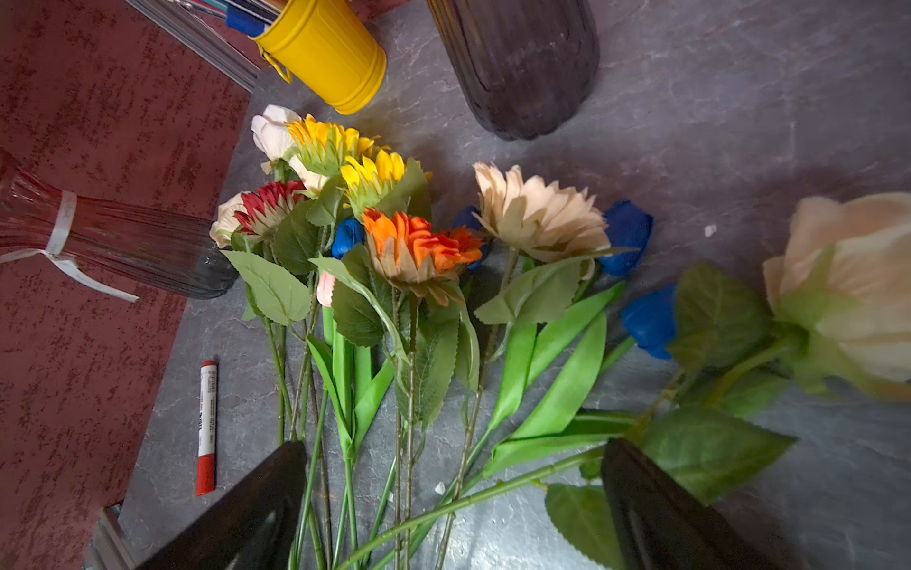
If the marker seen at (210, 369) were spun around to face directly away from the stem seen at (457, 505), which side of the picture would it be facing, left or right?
Left
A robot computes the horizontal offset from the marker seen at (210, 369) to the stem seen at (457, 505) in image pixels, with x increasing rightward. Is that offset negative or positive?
Positive
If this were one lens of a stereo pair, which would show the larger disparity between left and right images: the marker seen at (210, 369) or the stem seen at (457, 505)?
The stem
